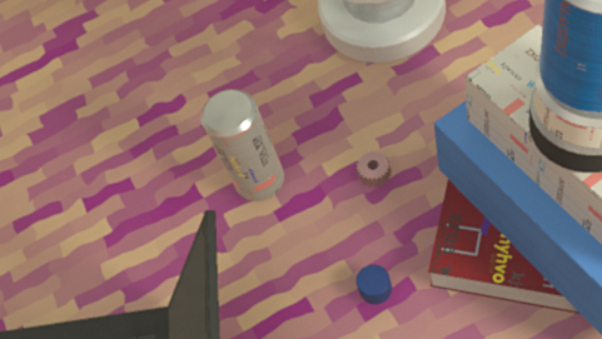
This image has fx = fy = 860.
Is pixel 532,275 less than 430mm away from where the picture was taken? Nope
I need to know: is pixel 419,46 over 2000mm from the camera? Nope
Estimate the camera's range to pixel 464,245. Maybe 784mm.
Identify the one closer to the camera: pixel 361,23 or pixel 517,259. Pixel 517,259 is in front.
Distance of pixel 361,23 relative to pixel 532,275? My estimate is 338mm.
